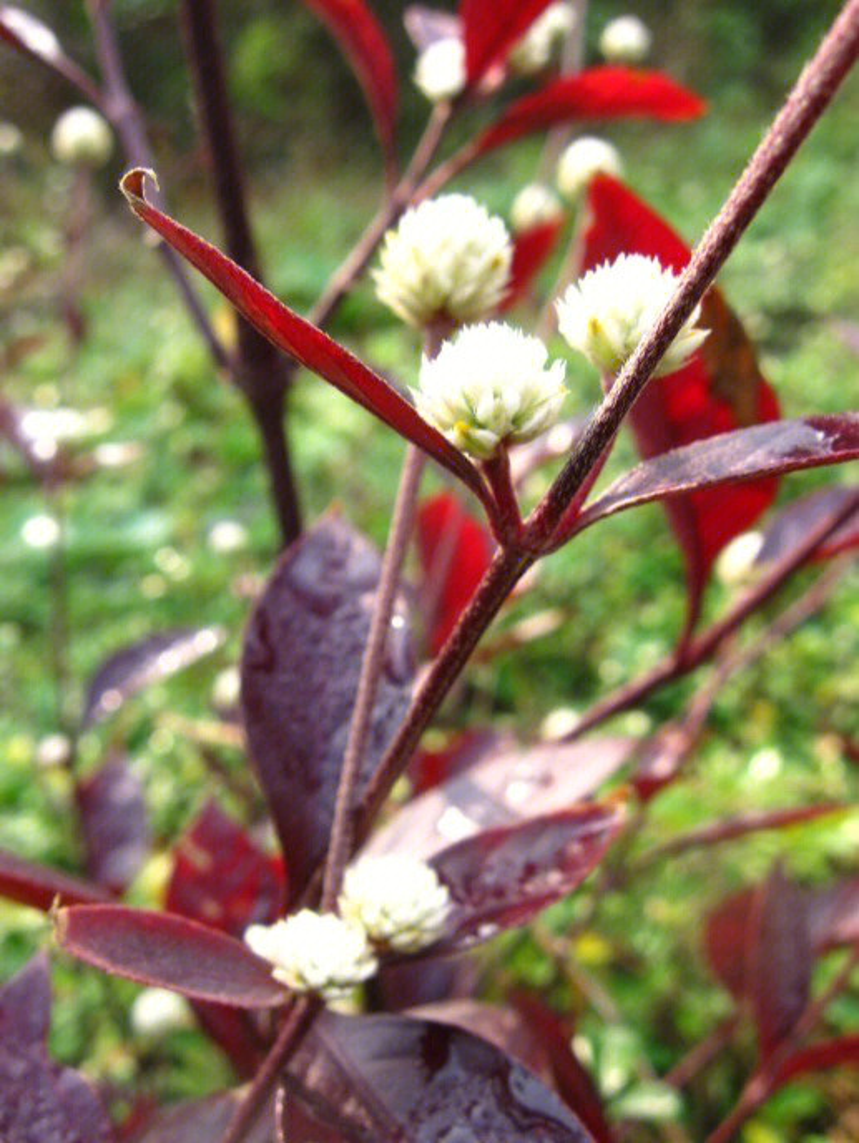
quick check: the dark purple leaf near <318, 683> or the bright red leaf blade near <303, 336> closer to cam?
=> Should be the bright red leaf blade.
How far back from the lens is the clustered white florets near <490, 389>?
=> 15.1 centimetres from the camera.
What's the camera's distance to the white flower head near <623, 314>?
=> I'd estimate 15.8 centimetres.
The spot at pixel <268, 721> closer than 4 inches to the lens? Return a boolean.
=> false
